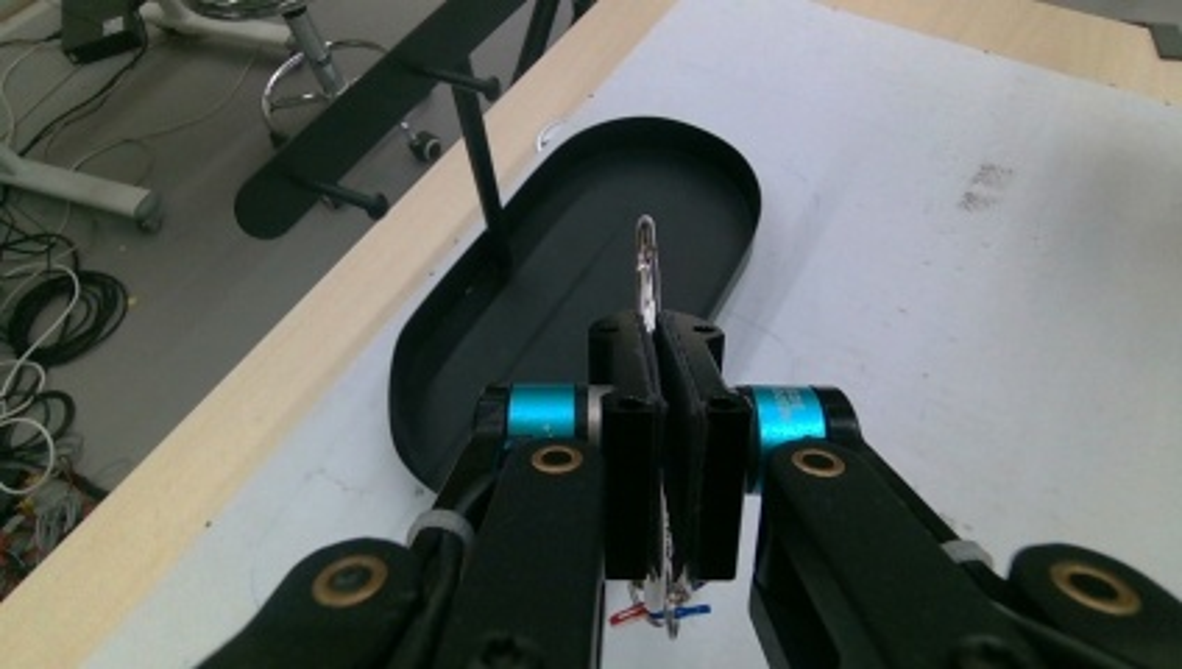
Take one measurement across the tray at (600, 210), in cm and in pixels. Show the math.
Actual size ≈ 27.4 cm
Edges: (391, 384), (742, 162)
Apparent size = sqrt((742 - 391)^2 + (384 - 162)^2) = 415 px
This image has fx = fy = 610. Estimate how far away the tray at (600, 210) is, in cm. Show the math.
Distance from the camera = focal length * actual size / apparent size = 610 * 27.4 / 415 = 40.3 cm
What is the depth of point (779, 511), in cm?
7.0
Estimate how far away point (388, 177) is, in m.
1.372
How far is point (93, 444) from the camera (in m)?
1.105
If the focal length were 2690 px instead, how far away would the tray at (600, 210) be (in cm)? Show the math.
Distance from the camera = focal length * actual size / apparent size = 2690 * 27.4 / 415 = 177.6 cm
